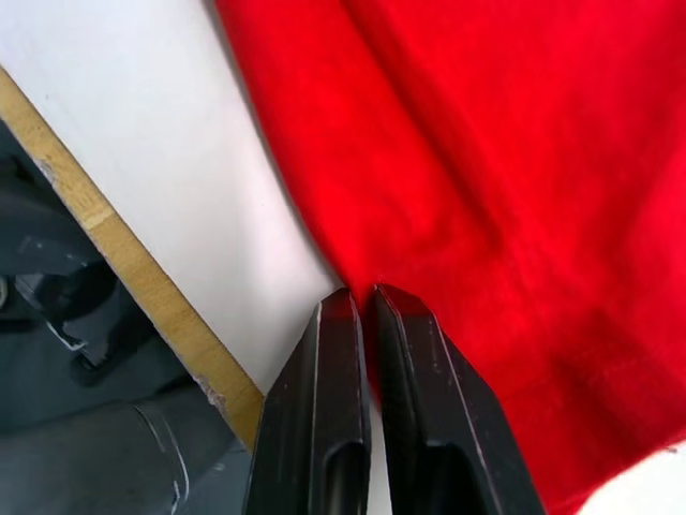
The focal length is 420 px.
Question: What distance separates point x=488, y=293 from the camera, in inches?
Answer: about 3.9 in

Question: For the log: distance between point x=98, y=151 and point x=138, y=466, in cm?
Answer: about 20.6 cm

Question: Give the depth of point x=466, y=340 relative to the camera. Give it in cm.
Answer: about 9.7 cm

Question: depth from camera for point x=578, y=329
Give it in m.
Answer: about 0.097 m

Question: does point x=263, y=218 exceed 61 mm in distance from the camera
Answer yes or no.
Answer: yes

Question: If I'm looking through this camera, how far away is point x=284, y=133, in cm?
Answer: about 10.1 cm

